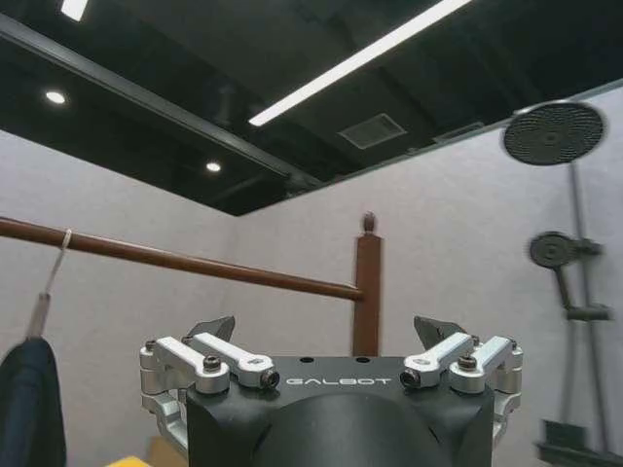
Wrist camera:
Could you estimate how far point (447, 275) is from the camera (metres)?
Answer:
1.46 m
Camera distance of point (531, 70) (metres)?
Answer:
3.67 m
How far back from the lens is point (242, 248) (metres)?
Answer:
2.60 m
